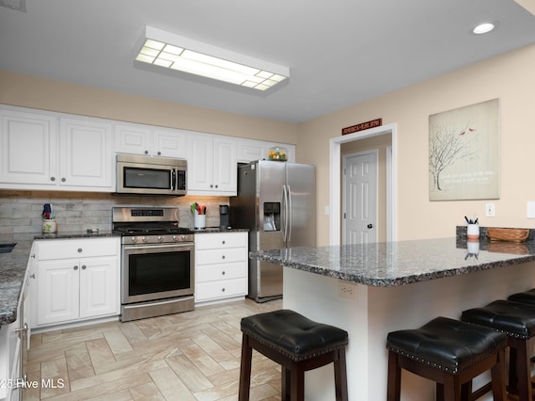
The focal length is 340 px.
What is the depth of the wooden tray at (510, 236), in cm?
260.5
